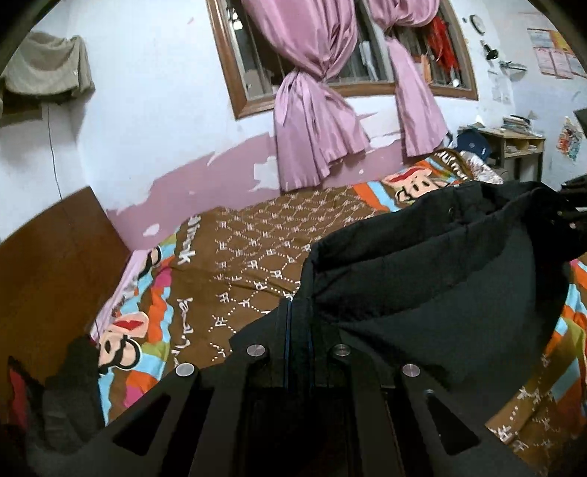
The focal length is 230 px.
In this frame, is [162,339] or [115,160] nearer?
[162,339]

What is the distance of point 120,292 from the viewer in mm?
788

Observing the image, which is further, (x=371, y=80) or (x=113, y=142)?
(x=371, y=80)

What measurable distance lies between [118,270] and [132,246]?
23.2 cm

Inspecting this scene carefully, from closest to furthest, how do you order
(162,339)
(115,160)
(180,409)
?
(180,409)
(162,339)
(115,160)

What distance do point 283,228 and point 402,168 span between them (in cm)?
88.6

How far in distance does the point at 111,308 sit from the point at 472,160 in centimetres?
192.8

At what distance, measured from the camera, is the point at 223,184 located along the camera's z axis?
1085mm

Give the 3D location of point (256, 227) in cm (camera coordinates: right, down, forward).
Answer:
(-13.9, -4.1, 84.7)

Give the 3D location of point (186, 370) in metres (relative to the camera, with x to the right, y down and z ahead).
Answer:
(-0.038, 0.046, 0.063)

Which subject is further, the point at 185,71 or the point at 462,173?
the point at 462,173

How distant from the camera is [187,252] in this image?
0.766 m

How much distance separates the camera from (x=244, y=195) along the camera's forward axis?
1.132 m

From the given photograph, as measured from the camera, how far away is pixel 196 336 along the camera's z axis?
0.436 m

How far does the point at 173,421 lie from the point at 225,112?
1.140 metres

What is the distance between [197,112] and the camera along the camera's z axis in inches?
35.35

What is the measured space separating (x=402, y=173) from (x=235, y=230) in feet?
2.910

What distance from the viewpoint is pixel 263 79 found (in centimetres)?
95.4

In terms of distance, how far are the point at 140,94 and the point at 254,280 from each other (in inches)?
42.59

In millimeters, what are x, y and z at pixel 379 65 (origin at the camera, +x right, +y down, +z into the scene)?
(504, -1026, 982)

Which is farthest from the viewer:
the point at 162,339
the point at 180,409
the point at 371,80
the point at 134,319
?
the point at 371,80

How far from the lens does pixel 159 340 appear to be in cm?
49.7

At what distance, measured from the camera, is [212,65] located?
80.4cm
